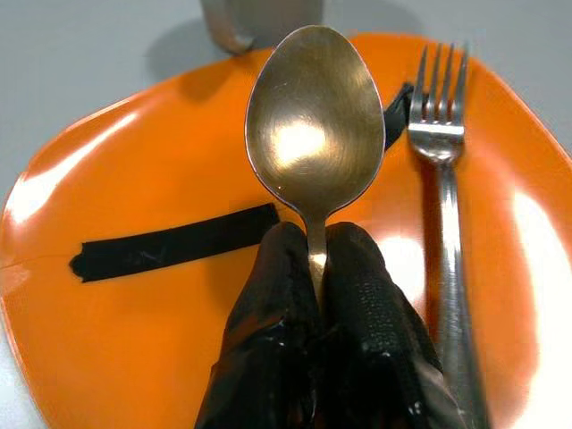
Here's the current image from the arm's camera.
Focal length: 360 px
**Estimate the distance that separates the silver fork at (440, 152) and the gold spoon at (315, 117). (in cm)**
about 6.5 cm

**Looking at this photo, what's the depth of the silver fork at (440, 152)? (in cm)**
about 14.6 cm

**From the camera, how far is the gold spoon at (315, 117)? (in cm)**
about 11.0 cm

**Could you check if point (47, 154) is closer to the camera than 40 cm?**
yes

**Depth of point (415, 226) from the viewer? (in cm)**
about 13.6 cm

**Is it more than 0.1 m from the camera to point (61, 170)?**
yes

